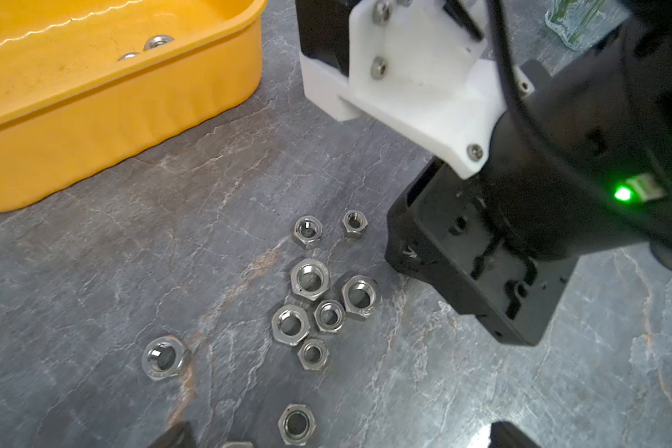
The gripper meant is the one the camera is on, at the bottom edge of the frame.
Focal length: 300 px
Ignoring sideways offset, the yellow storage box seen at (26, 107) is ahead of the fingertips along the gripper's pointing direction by 0.097 m.
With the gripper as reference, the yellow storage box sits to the left.
